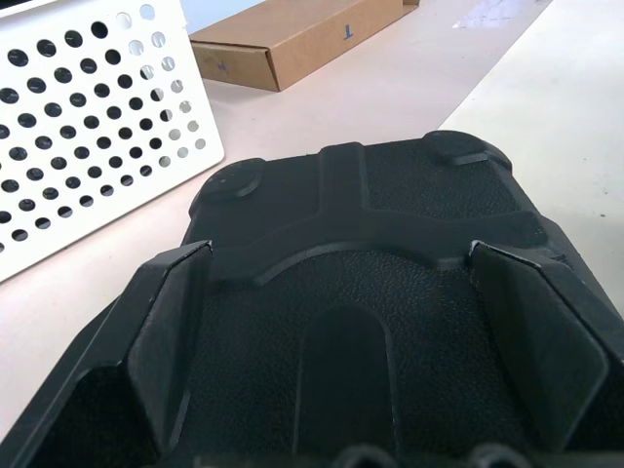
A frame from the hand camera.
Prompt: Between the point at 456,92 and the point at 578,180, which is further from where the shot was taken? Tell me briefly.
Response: Probably the point at 456,92.

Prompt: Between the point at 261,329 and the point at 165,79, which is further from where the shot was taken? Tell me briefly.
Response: Probably the point at 165,79.

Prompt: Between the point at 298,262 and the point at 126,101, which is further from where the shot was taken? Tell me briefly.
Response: Probably the point at 126,101.

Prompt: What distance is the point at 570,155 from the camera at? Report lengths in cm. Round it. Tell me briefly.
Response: Estimated at 22 cm.

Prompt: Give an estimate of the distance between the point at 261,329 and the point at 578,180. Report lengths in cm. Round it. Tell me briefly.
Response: The distance is about 19 cm.

